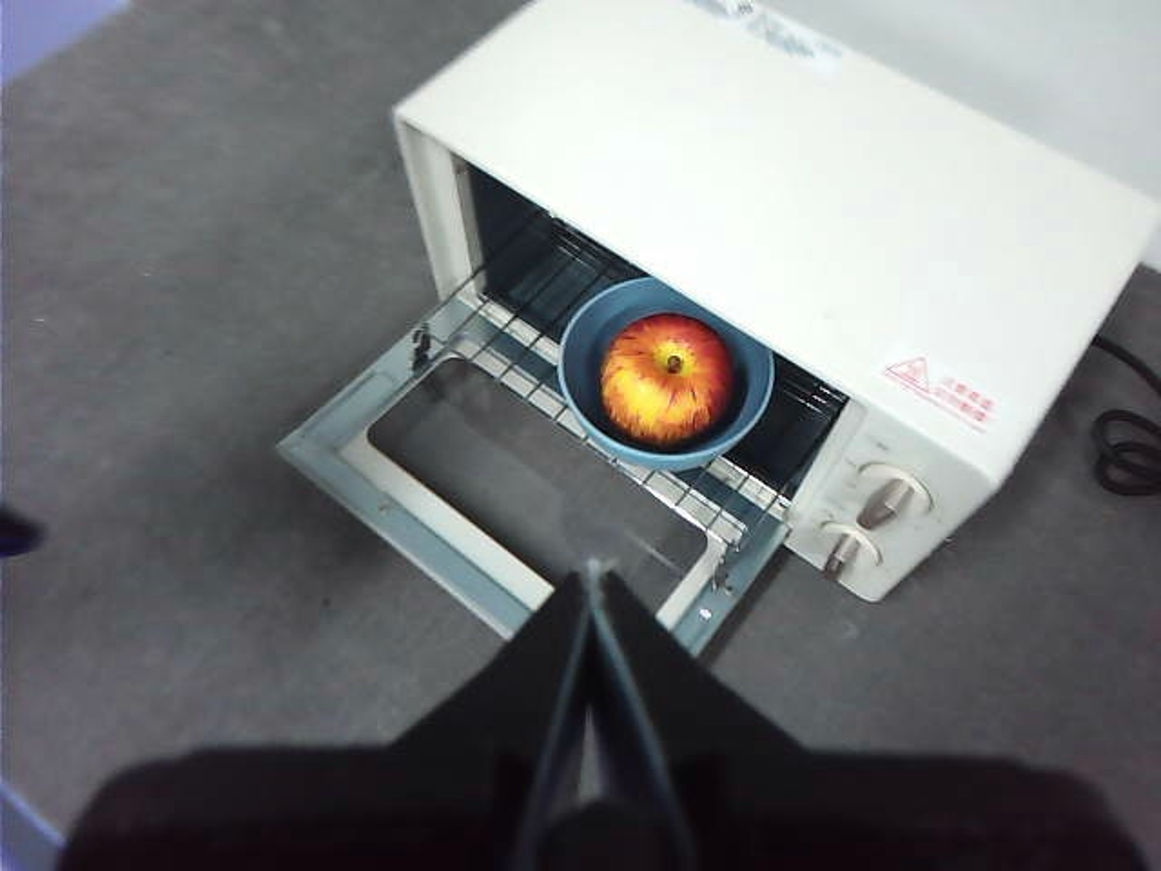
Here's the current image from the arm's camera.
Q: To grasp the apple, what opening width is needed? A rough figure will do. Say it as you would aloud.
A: Seven centimetres
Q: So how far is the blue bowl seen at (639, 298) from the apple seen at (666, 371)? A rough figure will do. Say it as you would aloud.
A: Six centimetres
